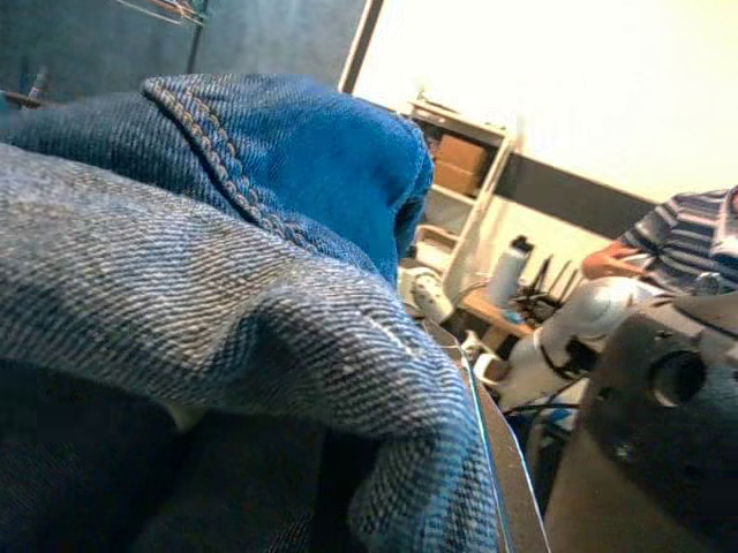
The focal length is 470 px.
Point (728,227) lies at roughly 1.048 m from the camera.
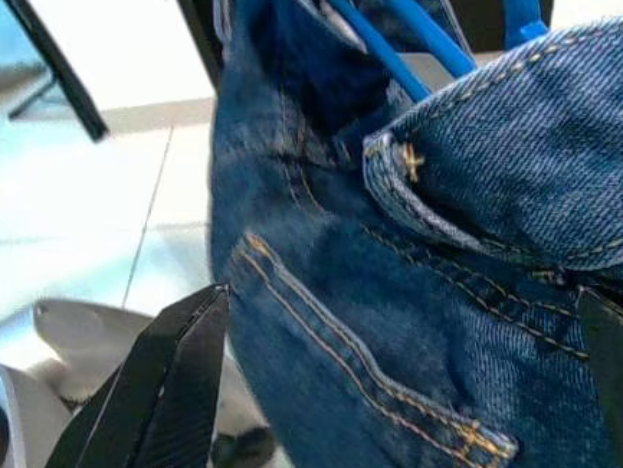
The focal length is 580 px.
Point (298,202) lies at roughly 0.211 m from the camera.
